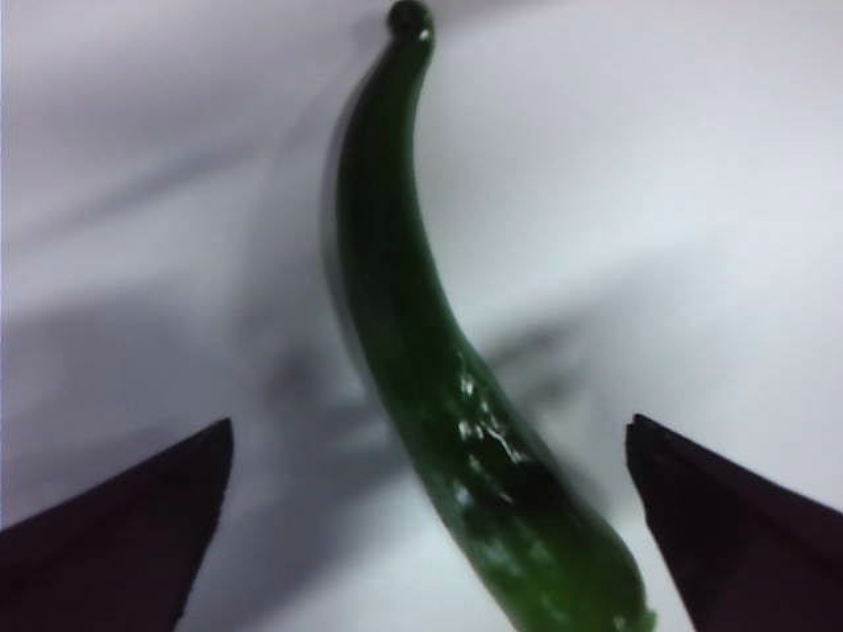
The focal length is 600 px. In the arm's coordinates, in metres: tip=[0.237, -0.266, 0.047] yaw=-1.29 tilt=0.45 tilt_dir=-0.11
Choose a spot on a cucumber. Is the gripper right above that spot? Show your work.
Cucumber: pixel (428, 357)
Spot straight below the gripper: (431, 437)
Error right in the image ~ 0.000 m
Error up in the image ~ 0.018 m
Image right, in the arm's axes = (cos(yaw), sin(yaw)) = (cos(-1.29), sin(-1.29)) = (0.277, -0.961)
Image up, in the arm's axes = (-sin(yaw), cos(yaw)) = (0.961, 0.277)
Move = error right * image right + error up * image up = 0.000 * (0.277, -0.961) + 0.018 * (0.961, 0.277) = (0.017, 0.005) m
New position = tip + move = (0.237, -0.266) + (0.017, 0.005) = (0.254, -0.261) m
Length of the move = sqrt(0.017**2 + 0.005**2) = 0.018 m
Lined up (within 0.02 m)? 0.018 < 0.02, so yes
